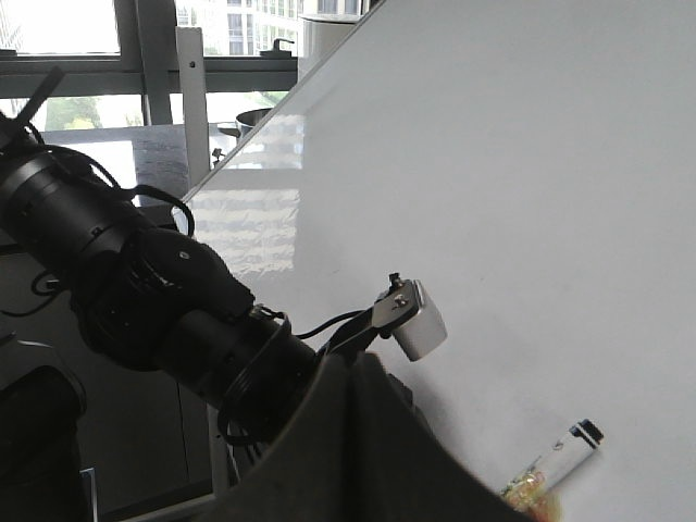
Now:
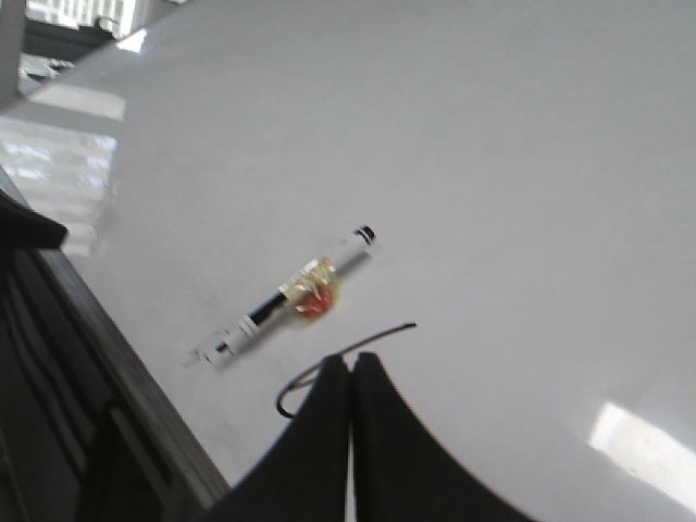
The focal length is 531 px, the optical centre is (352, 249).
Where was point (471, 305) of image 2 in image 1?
out of view
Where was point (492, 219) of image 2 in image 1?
out of view
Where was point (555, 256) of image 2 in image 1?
out of view
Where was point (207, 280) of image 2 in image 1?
hidden
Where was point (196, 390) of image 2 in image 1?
out of view
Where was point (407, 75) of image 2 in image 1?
[627, 137]
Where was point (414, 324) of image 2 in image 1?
out of view
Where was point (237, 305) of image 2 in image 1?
hidden
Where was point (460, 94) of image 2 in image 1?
out of view
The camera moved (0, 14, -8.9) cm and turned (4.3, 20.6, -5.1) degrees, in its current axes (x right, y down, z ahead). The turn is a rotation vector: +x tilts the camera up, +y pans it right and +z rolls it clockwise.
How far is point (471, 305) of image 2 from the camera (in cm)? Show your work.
In image 1: out of view, so can't triangulate
Estimated depth ≈ 35.7 cm
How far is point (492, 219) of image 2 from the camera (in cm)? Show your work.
In image 1: out of view, so can't triangulate
Estimated depth ≈ 39.9 cm
